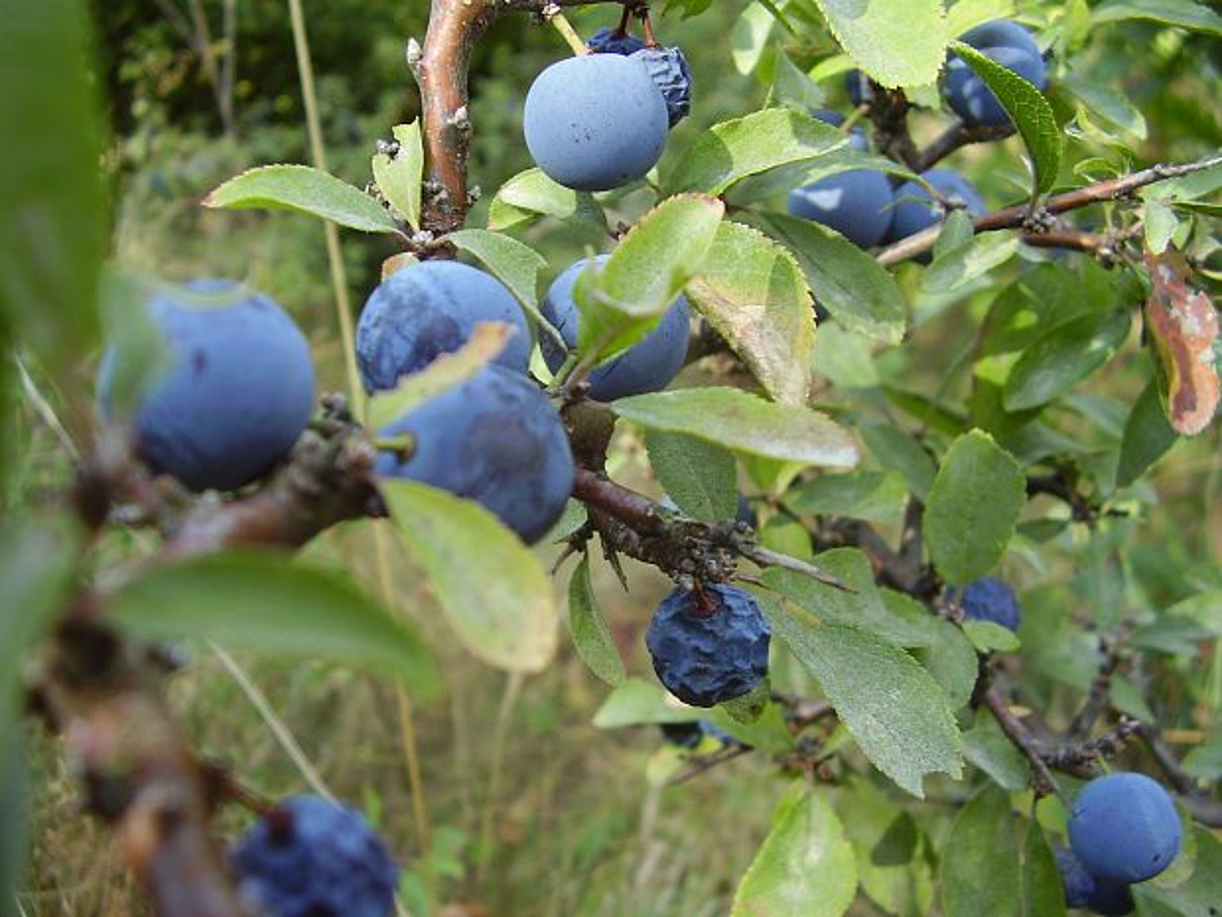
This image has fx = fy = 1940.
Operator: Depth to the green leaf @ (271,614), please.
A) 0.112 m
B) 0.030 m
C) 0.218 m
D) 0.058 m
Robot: A
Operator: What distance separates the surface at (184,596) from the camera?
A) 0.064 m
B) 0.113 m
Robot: B
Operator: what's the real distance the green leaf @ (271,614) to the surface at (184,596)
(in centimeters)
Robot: 0.5 cm.
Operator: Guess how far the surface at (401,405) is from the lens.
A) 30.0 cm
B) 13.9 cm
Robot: B
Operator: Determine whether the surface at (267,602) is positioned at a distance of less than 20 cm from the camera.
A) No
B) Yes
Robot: B
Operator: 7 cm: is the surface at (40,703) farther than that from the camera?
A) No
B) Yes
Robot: B
